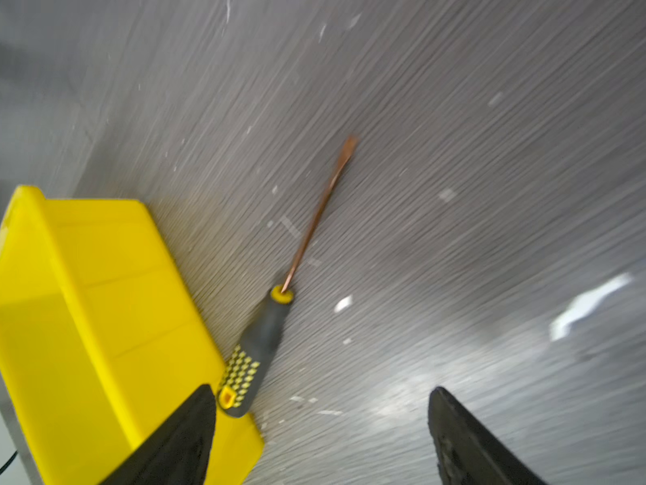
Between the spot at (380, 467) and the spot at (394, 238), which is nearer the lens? The spot at (394, 238)
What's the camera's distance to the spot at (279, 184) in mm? 172 mm
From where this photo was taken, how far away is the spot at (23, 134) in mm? 332 mm
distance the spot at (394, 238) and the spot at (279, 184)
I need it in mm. 78 mm
